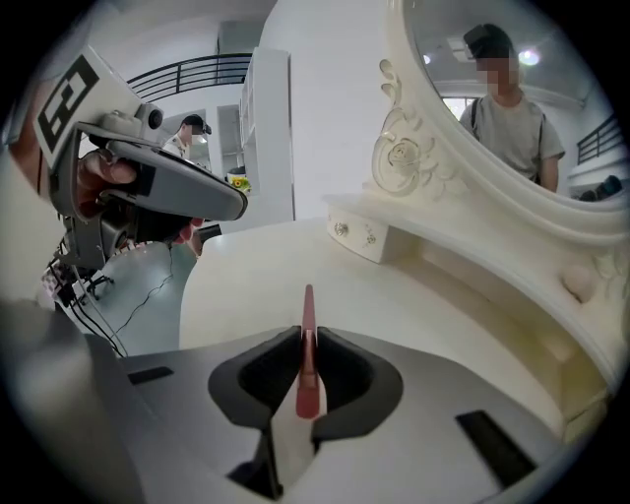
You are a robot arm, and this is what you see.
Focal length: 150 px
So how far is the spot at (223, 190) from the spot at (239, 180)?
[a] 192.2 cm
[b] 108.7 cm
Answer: [b]
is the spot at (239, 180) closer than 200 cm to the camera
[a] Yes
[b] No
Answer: [a]
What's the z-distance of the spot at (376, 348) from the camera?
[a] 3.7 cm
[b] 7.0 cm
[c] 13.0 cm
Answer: [c]
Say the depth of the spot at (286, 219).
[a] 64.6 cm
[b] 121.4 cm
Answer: [b]
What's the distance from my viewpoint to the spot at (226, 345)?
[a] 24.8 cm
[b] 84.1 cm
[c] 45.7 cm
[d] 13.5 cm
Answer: [d]
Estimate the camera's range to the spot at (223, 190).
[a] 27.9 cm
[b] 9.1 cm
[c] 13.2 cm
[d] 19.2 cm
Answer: [b]
